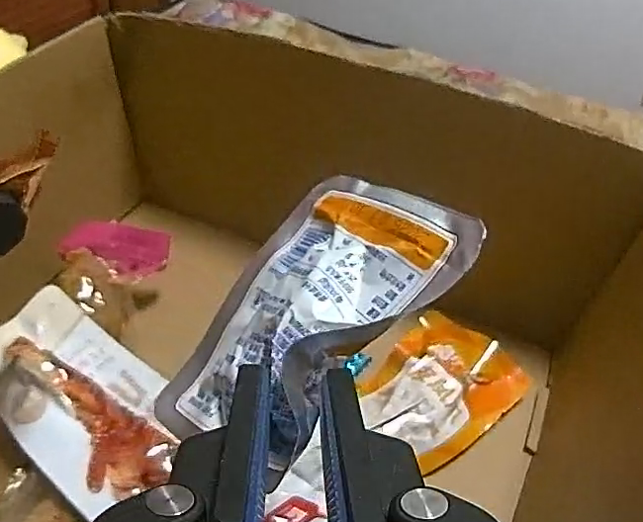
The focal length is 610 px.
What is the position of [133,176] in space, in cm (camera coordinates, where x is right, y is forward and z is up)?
(-11.6, 36.0, 5.1)

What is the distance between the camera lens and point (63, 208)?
12.39 inches

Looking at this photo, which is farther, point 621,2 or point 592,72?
point 592,72

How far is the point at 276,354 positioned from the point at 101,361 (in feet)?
0.487

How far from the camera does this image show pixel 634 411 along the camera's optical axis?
0.578 feet

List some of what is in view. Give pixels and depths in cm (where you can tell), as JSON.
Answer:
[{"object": "orange snack pouch", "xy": [440, 385], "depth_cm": 26.6}, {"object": "orange top band", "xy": [386, 231]}, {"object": "pink wrapper", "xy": [114, 248], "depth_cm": 29.2}]

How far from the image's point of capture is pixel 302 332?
0.127 metres

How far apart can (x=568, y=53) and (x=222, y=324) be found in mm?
1967

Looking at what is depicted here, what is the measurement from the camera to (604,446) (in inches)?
7.32

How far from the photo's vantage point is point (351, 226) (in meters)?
0.143

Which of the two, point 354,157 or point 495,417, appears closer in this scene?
point 495,417

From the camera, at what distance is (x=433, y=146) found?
27.2 cm

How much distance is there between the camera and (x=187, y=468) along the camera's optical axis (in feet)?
0.301

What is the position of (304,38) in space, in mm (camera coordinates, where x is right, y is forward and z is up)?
(-35, 1259, 483)

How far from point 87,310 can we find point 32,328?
28mm

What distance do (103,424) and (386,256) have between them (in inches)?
5.90

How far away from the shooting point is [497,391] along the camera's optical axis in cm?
27.5
